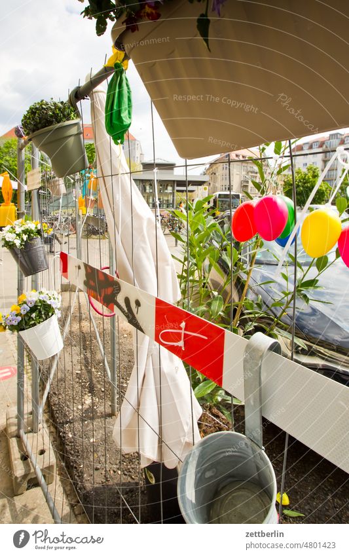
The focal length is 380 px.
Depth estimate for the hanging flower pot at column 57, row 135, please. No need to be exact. about 106 cm
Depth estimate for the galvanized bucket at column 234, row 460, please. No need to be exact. about 62 cm
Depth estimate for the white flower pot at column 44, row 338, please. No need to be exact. about 132 cm
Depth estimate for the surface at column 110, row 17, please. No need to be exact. about 57 cm
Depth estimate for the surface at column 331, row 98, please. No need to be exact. about 43 cm
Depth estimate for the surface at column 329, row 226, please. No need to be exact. about 50 cm
